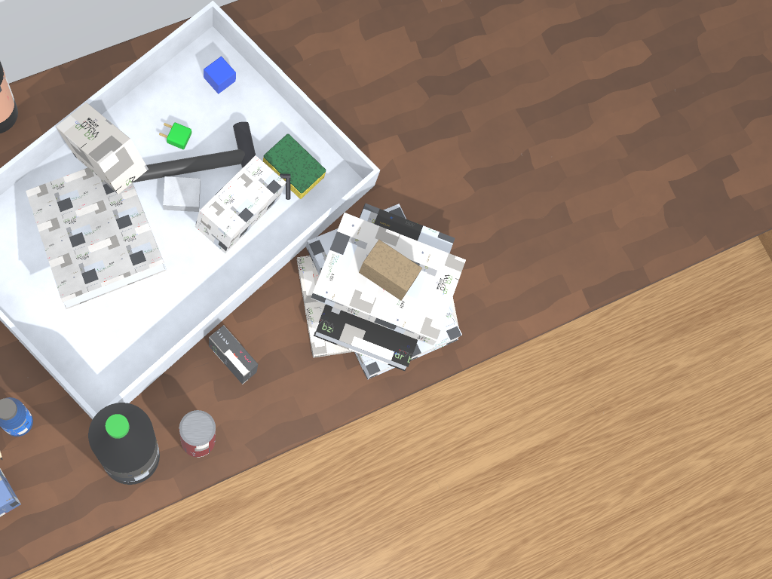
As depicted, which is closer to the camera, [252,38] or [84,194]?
[84,194]

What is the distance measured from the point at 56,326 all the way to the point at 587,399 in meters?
1.31

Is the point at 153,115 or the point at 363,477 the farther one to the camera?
the point at 363,477

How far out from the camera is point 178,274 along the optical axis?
6.636 feet

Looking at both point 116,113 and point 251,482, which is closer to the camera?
point 116,113

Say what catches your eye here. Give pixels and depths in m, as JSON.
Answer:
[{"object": "bottle", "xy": [124, 442], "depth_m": 1.672}, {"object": "box", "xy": [233, 354], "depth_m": 1.934}]

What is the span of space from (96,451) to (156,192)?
20.41 inches

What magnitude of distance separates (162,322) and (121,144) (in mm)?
291

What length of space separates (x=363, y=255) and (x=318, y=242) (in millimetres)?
102

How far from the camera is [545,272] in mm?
2113

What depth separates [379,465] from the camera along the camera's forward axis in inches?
107.20

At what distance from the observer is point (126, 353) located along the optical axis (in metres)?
1.98

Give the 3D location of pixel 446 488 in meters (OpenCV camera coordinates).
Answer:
(0.132, 0.433, 2.730)

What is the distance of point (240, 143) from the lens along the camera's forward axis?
6.791ft

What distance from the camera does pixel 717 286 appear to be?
2940 mm

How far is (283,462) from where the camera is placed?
8.846 ft

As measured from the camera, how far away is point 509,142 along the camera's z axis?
2.17 metres

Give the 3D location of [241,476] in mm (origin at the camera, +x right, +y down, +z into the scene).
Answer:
(-309, 401, 2676)
